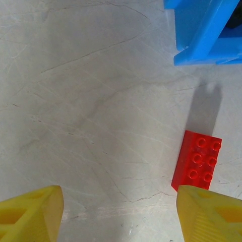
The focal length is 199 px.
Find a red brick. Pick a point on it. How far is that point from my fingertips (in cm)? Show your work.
Where the fingertips would meet: at (119, 196), depth ~ 9.3 cm
Red brick: at (197, 161), depth ~ 19.2 cm
Ahead = object depth - fingertip depth = 19.2 - 9.3 = 9.9 cm
Right of the fingertips ~ 7.6 cm
Down from the fingertips ~ 0.4 cm
Distance = sqrt(ahead**2 + right**2 + down**2) = sqrt(9.9**2 + 7.6**2 + 0.4**2) = 12.5 cm
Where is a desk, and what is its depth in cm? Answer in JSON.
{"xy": [60, 100], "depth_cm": 19.4}
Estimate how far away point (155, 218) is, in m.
0.216
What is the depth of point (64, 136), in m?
0.197
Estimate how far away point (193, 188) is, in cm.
8.4
